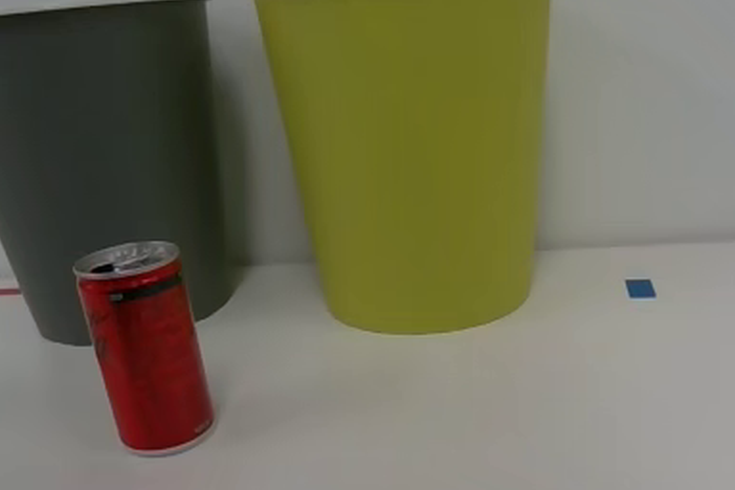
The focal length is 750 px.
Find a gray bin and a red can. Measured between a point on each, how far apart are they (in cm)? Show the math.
Gray bin: pixel (98, 161), depth: about 49.5 cm
Red can: pixel (148, 347), depth: about 37.4 cm
Gap across the image: about 14.3 cm
Depth gap = 49.5 - 37.4 = 12.1 cm
Straight-line distance = sqrt(gap across the image^2 + depth gap^2) = sqrt(14.3^2 + 12.1^2) = 18.7 cm
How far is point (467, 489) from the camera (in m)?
0.35
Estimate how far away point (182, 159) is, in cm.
53.2
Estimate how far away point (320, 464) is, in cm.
38.4
